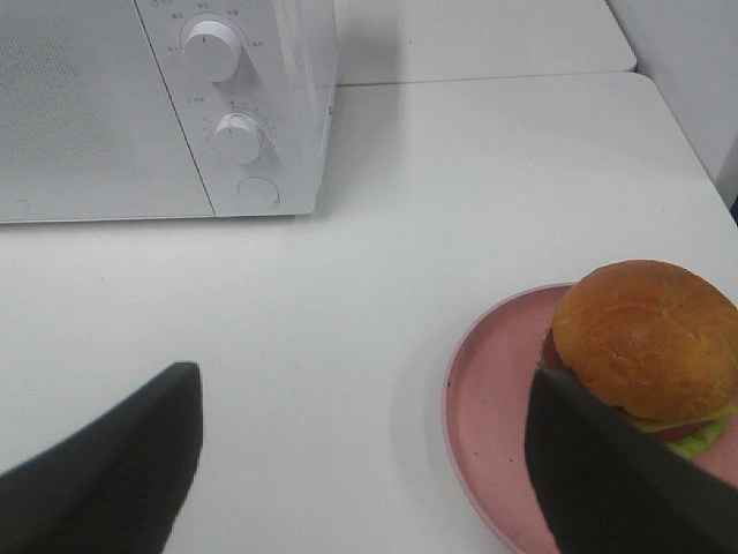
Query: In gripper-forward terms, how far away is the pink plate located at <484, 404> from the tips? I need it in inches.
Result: 8.9
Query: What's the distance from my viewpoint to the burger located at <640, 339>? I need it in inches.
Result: 11.5
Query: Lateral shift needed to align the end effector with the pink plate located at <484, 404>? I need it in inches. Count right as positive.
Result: 3.3
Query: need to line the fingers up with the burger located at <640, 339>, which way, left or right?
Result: right
